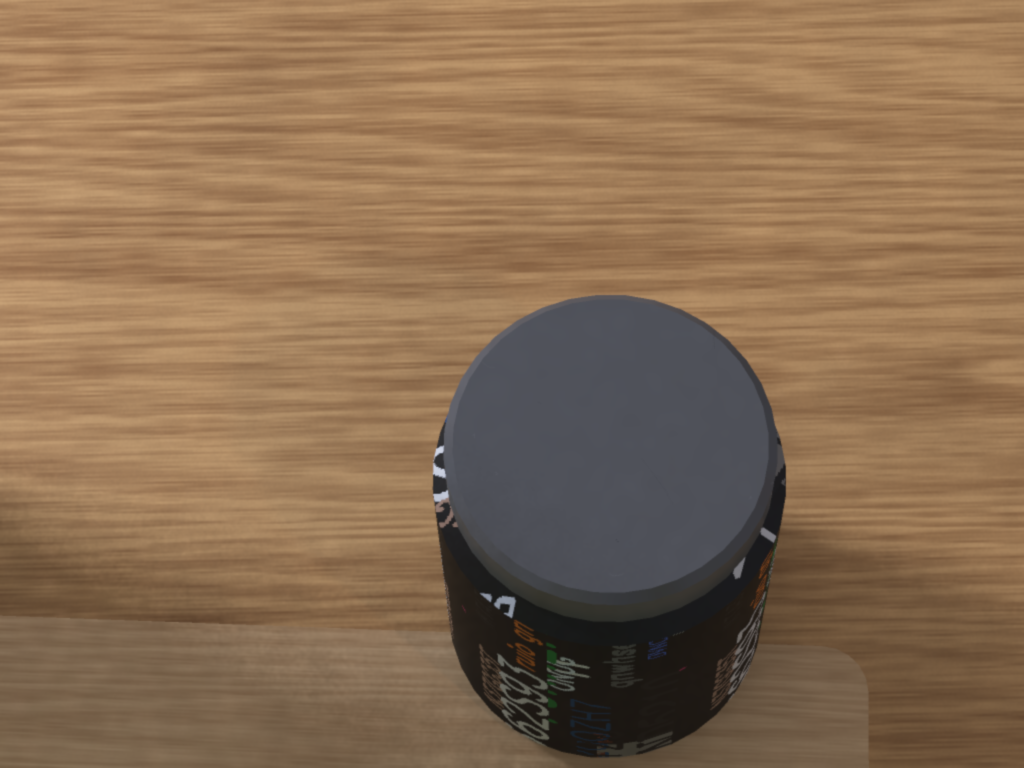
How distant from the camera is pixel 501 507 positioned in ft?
1.96

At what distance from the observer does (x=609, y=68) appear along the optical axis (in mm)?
766

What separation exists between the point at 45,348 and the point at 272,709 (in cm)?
11.5

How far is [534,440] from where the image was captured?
60.2 cm

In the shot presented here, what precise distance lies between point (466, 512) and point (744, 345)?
157mm

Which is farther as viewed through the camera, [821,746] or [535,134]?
[535,134]

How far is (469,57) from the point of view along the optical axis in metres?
0.77

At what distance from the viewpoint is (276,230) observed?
2.456 feet

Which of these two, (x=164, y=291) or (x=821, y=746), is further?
(x=164, y=291)

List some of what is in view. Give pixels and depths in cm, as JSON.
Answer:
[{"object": "jar", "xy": [608, 523], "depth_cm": 59.5}]

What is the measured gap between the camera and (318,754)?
2.273 ft

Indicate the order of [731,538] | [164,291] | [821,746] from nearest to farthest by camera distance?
[731,538] < [821,746] < [164,291]

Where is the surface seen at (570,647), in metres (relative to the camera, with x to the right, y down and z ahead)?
(0.012, 0.056, 0.609)

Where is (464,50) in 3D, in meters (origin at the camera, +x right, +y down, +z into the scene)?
(-0.013, -0.089, 0.768)

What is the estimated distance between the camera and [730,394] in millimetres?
605

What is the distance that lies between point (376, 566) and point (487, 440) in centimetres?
11.8

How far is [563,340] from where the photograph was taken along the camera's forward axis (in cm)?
61.1

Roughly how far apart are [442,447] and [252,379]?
0.402 ft
